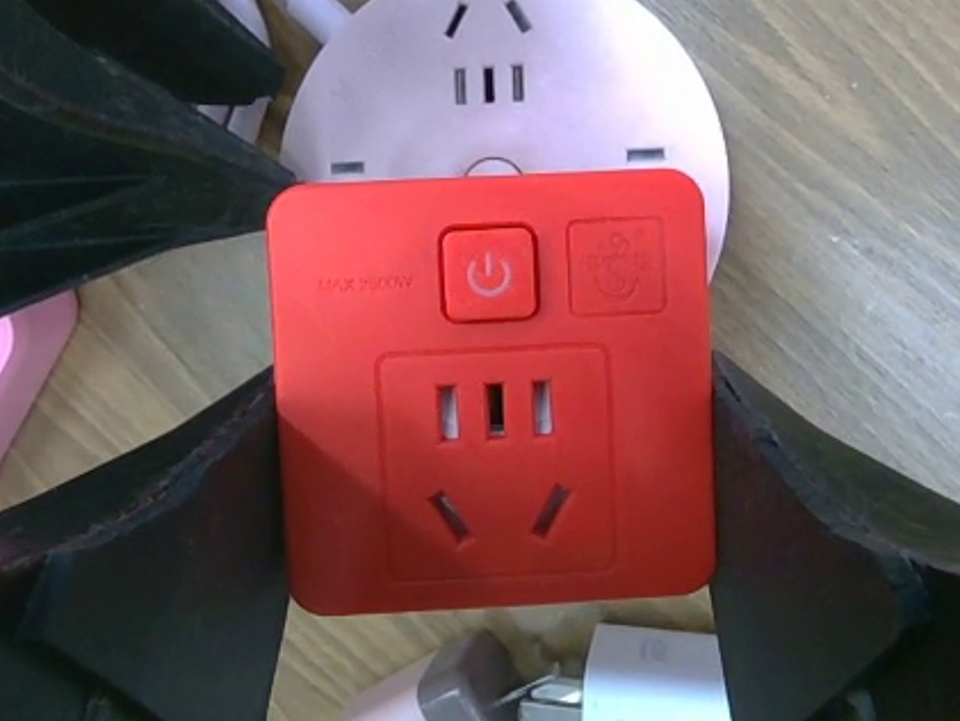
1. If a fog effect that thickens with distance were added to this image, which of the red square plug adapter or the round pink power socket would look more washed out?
the round pink power socket
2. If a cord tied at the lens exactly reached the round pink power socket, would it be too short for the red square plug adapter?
no
